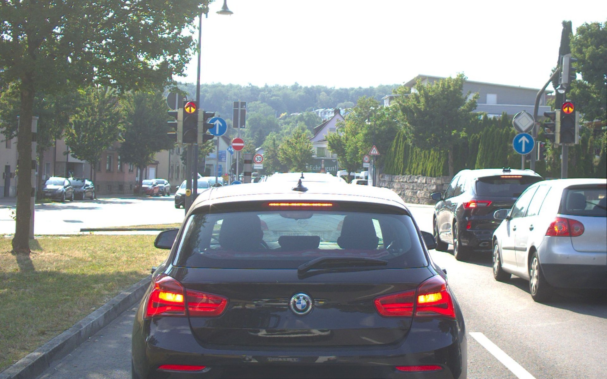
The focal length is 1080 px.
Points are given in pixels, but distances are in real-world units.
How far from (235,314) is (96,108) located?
6064 centimetres

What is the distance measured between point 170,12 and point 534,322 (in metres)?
8.64

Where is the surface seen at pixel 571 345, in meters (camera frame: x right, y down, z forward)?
(2.43, 1.43, 9.76)

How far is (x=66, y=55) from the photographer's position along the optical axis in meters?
17.9

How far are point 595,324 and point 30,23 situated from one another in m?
9.74

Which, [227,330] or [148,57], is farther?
[148,57]

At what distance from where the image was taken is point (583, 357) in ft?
29.8

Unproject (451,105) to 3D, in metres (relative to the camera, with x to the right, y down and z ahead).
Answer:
(8.45, -4.52, 60.96)

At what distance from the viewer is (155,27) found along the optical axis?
1609cm

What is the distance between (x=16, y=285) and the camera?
13.3 metres

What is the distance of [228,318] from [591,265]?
7.83 m

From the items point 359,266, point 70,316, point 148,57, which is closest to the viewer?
point 359,266

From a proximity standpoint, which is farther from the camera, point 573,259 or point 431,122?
point 431,122

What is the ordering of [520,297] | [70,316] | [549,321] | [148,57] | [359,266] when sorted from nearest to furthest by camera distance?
[359,266] → [70,316] → [549,321] → [520,297] → [148,57]

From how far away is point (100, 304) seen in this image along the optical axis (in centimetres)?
1135

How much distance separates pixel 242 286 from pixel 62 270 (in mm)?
10654

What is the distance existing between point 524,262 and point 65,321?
6.42 metres

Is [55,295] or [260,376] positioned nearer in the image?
[260,376]

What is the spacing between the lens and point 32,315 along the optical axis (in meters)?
10.4

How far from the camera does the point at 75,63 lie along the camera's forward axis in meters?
16.0

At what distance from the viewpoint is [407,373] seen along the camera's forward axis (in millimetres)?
5020

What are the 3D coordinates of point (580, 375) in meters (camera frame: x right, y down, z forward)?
(2.13, 1.44, 8.25)

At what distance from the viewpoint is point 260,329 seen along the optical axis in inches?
201
